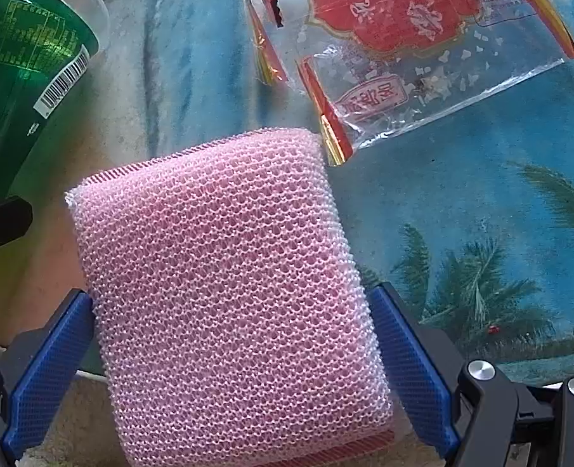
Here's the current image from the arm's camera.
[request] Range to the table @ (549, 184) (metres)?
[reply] approximately 0.128m
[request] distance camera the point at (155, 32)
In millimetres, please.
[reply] approximately 164mm
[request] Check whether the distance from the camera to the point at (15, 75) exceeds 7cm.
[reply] yes
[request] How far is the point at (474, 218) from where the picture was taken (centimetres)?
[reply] approximately 13.0cm
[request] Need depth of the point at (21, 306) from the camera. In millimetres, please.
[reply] approximately 143mm
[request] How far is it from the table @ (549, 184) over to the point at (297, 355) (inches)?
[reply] approximately 4.5in
